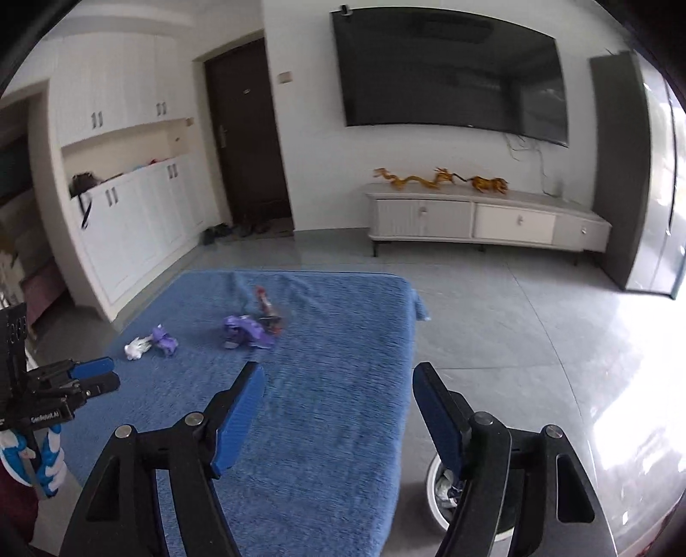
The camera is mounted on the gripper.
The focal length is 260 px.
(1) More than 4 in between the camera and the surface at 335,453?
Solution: Yes.
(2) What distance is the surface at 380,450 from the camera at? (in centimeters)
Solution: Approx. 24.5 cm.
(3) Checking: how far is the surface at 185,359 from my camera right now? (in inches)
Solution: Approx. 15.1 in.
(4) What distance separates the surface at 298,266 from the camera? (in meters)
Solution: Approx. 1.637 m.
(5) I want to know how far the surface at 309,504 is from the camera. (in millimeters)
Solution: Approx. 199 mm.
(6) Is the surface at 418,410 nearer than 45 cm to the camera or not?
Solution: No.
